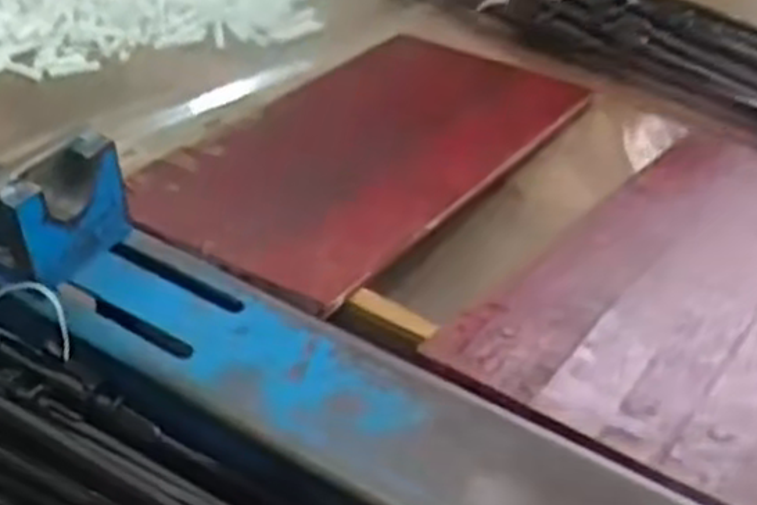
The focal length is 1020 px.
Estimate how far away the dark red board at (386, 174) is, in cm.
67.0
